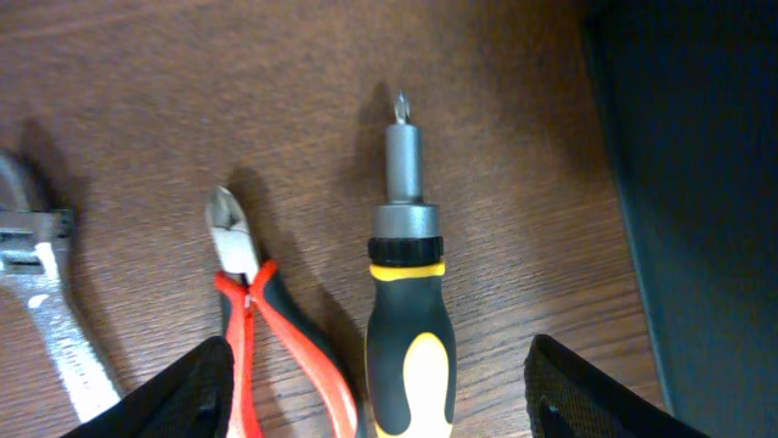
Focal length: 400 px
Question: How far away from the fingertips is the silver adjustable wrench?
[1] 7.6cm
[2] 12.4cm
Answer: 2

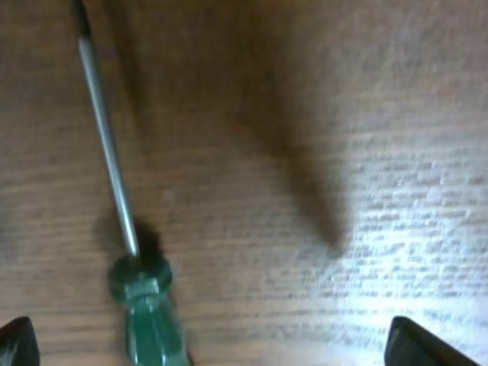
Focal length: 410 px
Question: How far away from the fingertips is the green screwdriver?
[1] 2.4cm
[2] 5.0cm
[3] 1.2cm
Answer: 1

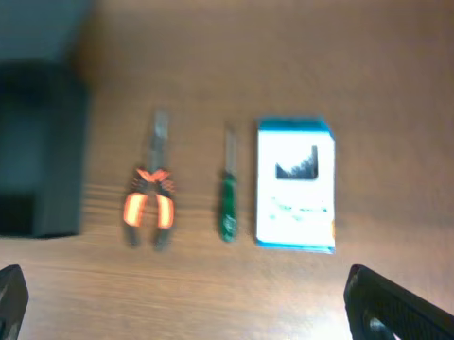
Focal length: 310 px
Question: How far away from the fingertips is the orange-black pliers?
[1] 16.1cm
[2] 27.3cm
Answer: 2

